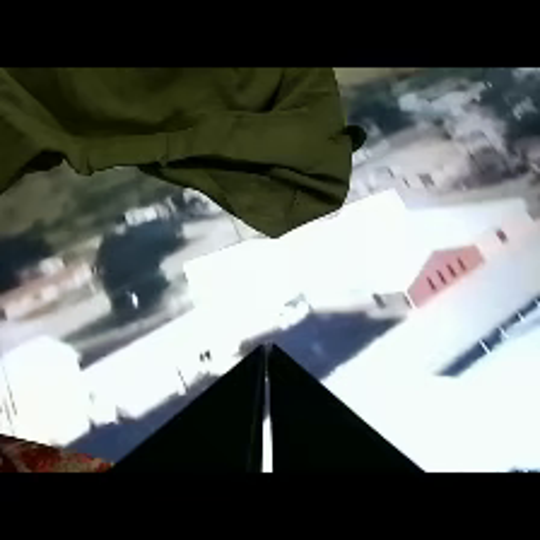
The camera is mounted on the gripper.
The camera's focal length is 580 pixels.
Question: From where this photo was taken, how far away is the point at (x=143, y=411)?
Answer: approx. 46.3 cm

Question: Tell me the distance from the viewpoint to the point at (x=153, y=83).
Answer: approx. 54.0 cm

Question: Estimate the true distance between the point at (x=533, y=215) and the point at (x=78, y=437).
Answer: approx. 44.0 cm

Question: What's the range from the camera to the point at (x=251, y=85)?
Answer: approx. 56.0 cm

Question: Give an estimate of the distance between the point at (x=143, y=411) and the point at (x=215, y=162).
Answer: approx. 23.4 cm

Question: depth from camera for the point at (x=533, y=215)
Answer: approx. 52.8 cm

Question: Not the pixel distance, the real one: how far is the point at (x=153, y=83) from the point at (x=191, y=365)?
Answer: approx. 26.5 cm

